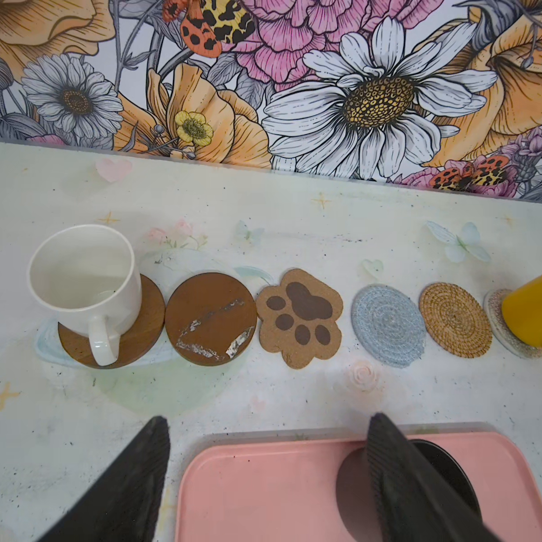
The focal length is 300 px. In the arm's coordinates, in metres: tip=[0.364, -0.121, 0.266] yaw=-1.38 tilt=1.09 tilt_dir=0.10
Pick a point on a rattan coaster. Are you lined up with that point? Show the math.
Rattan coaster: pixel (457, 322)
Going straight down, the gripper lands at: (221, 473)
Error right in the image ≈ 0.321 m
Error up in the image ≈ 0.168 m
Image right, in the arm's axes = (cos(yaw), sin(yaw)) = (cos(-1.38), sin(-1.38)) = (0.190, -0.982)
Image up, in the arm's axes = (-sin(yaw), cos(yaw)) = (0.982, 0.190)
Move = error right × image right + error up × image up = 0.321 × (0.190, -0.982) + 0.168 × (0.982, 0.190) = (0.226, -0.283) m
New position = tip + move = (0.364, -0.121) + (0.226, -0.283) = (0.590, -0.404) m
Length of the move = √(0.226² + (-0.283)²) = 0.362 m
Lined up (within 0.02 m)? 0.362 ≥ 0.02, so no
